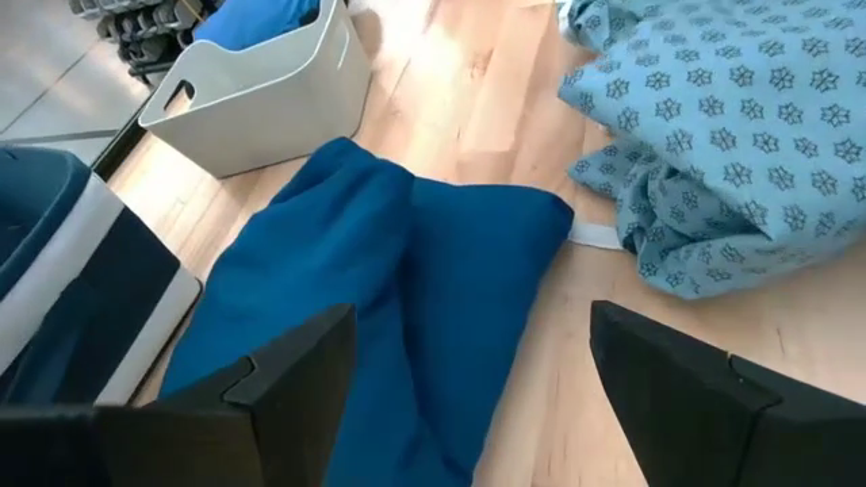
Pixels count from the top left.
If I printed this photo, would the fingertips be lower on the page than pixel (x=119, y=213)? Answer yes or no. Yes.
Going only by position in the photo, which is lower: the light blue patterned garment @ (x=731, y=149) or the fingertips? The fingertips.
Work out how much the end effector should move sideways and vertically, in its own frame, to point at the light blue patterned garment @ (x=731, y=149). 10.3 cm right / 3.4 cm up.
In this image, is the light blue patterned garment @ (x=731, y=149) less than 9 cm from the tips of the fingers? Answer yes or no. No.
